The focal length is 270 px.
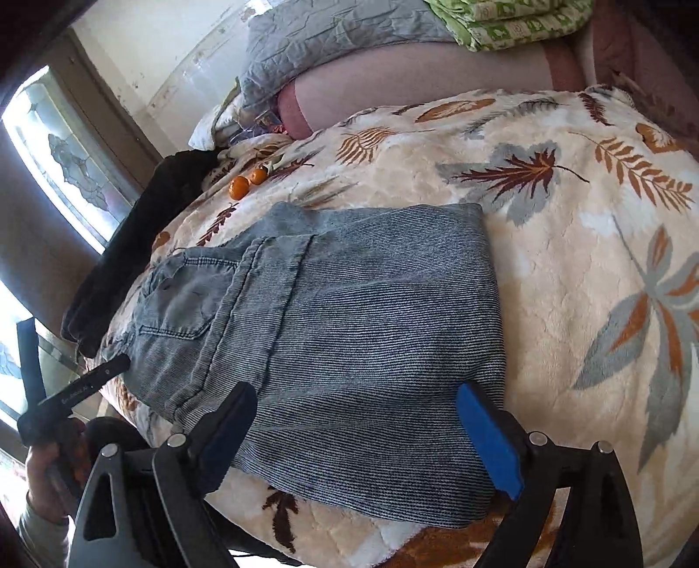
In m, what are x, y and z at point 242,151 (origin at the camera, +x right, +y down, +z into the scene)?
(-0.326, -0.454, 0.637)

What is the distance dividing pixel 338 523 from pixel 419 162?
30.0cm

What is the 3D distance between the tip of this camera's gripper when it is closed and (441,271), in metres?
0.074

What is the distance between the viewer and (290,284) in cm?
18.2

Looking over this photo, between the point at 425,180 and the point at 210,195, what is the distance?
1.776ft

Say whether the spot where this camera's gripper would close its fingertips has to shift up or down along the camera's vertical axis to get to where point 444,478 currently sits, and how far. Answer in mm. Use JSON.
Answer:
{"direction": "down", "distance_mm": 30}

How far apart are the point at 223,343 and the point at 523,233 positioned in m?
0.222

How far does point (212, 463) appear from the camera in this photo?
0.064 metres

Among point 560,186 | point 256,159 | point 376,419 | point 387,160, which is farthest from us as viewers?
point 256,159

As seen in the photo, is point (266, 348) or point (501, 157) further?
point (501, 157)

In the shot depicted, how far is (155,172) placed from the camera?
520mm

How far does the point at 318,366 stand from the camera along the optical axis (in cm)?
13.8

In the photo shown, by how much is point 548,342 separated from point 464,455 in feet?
0.226

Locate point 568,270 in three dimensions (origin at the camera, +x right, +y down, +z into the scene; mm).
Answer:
(127, -22, 121)

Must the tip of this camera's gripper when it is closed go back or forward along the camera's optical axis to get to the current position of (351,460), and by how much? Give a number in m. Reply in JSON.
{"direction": "back", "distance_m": 0.030}

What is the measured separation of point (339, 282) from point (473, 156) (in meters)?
0.205

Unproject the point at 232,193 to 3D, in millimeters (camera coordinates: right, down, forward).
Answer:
(-233, -219, 442)

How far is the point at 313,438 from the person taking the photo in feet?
0.363

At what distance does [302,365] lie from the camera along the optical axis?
0.143m

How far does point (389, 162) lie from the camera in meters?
0.256

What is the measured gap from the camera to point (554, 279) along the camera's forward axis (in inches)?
4.81

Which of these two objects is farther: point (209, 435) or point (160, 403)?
point (160, 403)

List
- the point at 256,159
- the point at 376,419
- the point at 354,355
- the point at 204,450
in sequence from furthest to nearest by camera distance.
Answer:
the point at 256,159, the point at 354,355, the point at 376,419, the point at 204,450

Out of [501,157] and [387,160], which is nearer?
[501,157]

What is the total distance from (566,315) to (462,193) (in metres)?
0.140

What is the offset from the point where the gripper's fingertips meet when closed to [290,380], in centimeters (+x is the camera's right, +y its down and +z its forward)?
(-3.6, 0.3, 1.2)

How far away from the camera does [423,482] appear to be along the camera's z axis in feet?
0.286
